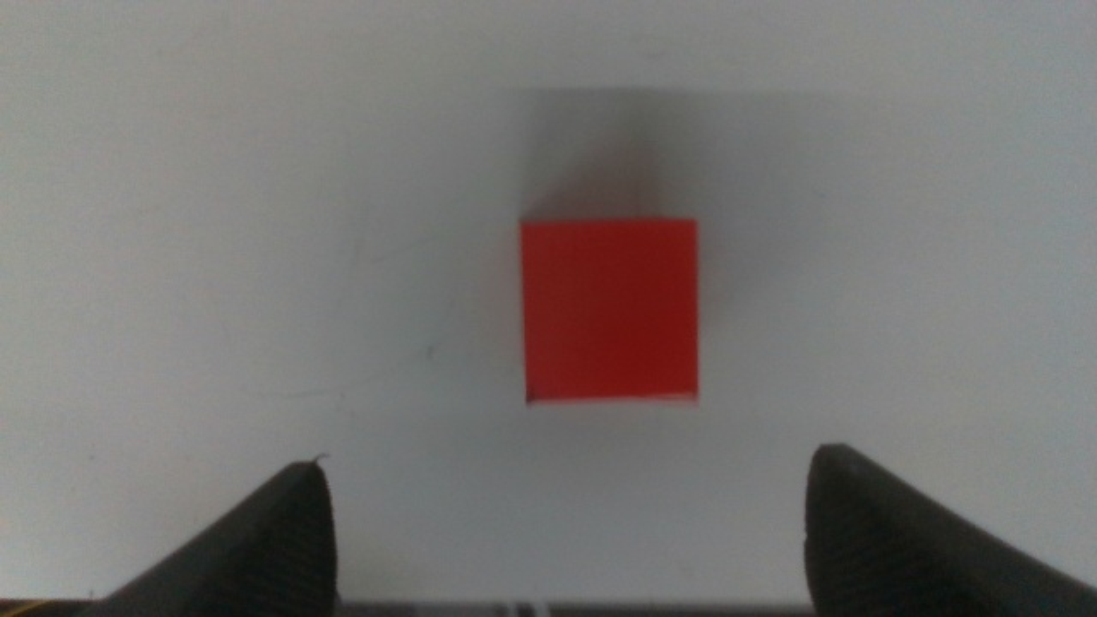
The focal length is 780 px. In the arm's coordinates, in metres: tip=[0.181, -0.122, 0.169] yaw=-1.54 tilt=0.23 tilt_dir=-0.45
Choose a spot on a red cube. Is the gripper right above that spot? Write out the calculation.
Red cube: at (609, 311)
Spot straight below the gripper: (529, 376)
Gap right in the image ≈ 0.022 m
Gap up in the image ≈ 0.016 m
Image right, in the arm's axes = (cos(yaw), sin(yaw)) = (cos(-1.54), sin(-1.54)) = (0.031, -1.000)
Image up, in the arm's axes = (-sin(yaw), cos(yaw)) = (1.000, 0.031)
Move = gap right * image right + gap up * image up = 0.022 * (0.031, -1.000) + 0.016 * (1.000, 0.031) = (0.017, -0.022) m
Target = tip + move = (0.181, -0.122) + (0.017, -0.022) = (0.198, -0.144) m
Length of the move = sqrt(0.017^2 + (-0.022)^2) = 0.028 m
Lined up (within 0.02 m)? 0.028 >= 0.02, so no
